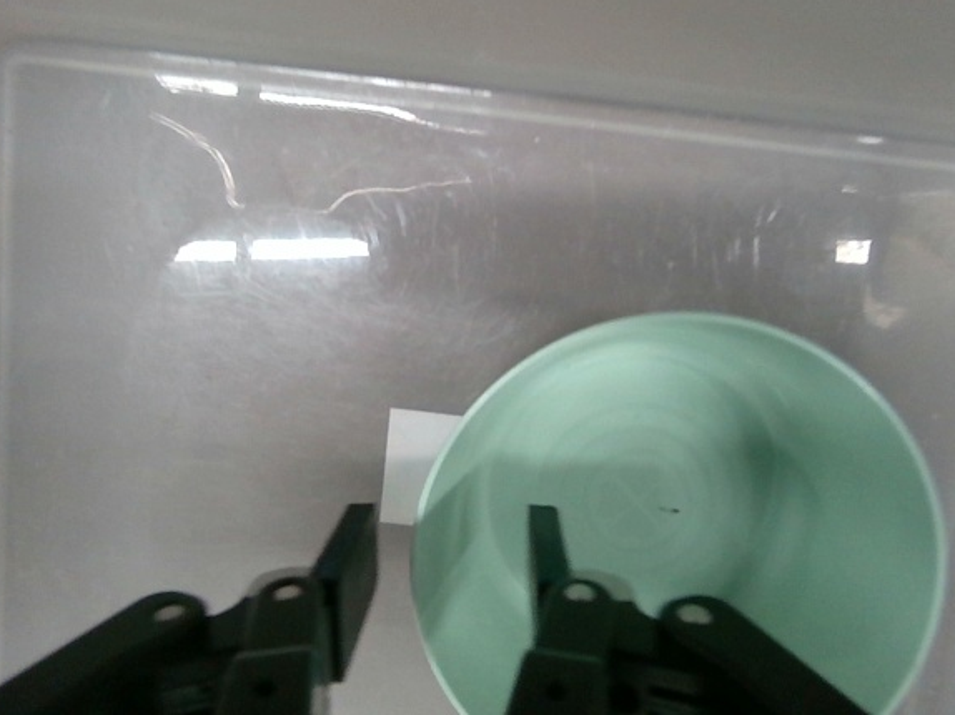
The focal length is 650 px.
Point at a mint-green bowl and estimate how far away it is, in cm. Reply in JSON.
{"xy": [714, 458], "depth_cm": 18.9}
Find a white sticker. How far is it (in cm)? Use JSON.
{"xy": [420, 433], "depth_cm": 19.2}
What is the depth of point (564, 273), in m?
0.184
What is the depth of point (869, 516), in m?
0.160
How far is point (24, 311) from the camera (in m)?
0.189
